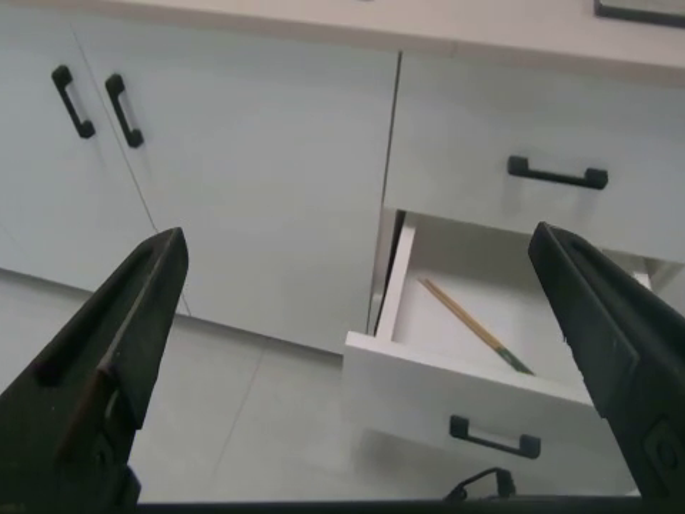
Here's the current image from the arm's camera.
Pick the nearer of the spot at pixel (507,279) and the spot at pixel (434,144). the spot at pixel (434,144)
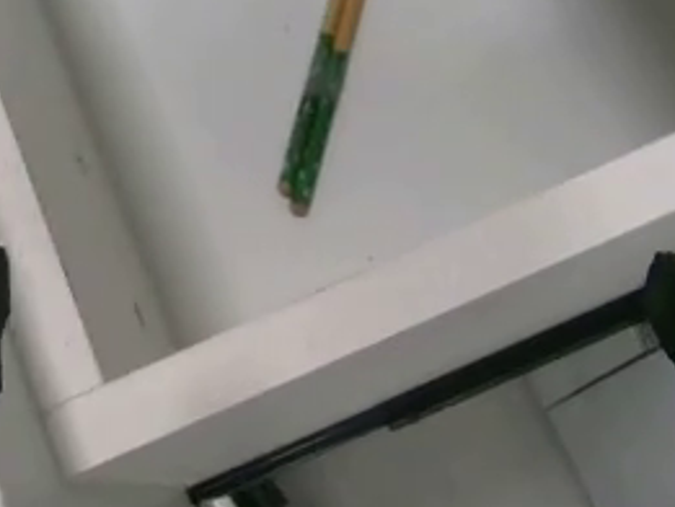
Pick the nearer of the spot at pixel (396,324) and the spot at pixel (363,208). the spot at pixel (396,324)
